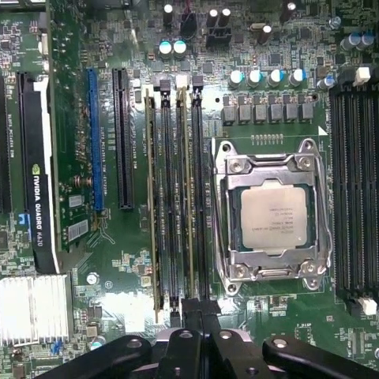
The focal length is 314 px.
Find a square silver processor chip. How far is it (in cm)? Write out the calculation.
Location: (273, 217)
Opposite edges: (273, 181), (273, 249)
Span in the image = 249 - 181 = 68 px
Real span ≈ 4.5 cm
Distance = focal length · real span / span in the image = 314 · 4.5 / 68 = 20.8 cm
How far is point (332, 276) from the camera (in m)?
0.213
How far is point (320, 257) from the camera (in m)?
0.208
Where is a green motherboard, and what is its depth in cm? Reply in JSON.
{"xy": [110, 276], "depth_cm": 20.9}
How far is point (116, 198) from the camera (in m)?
0.208
